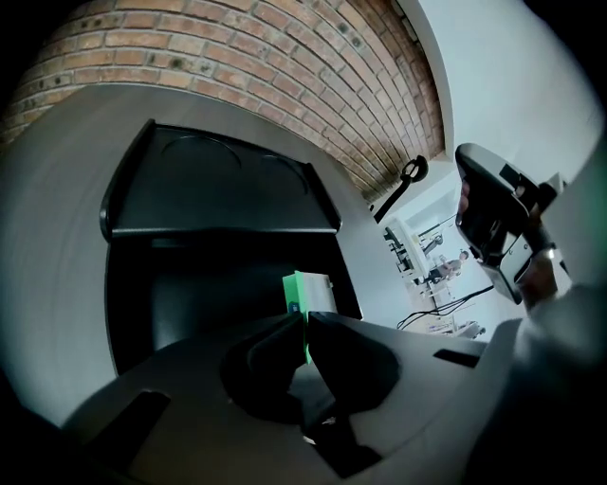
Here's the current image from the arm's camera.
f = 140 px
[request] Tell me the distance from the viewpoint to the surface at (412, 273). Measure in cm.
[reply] 104.0 cm
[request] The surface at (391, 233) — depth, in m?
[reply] 1.139 m
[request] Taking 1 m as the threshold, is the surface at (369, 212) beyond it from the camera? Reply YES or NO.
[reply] NO
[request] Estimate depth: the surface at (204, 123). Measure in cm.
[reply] 23.6 cm
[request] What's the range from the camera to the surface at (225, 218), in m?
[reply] 0.106 m
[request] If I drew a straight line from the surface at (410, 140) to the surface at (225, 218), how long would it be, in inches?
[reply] 43.1 in
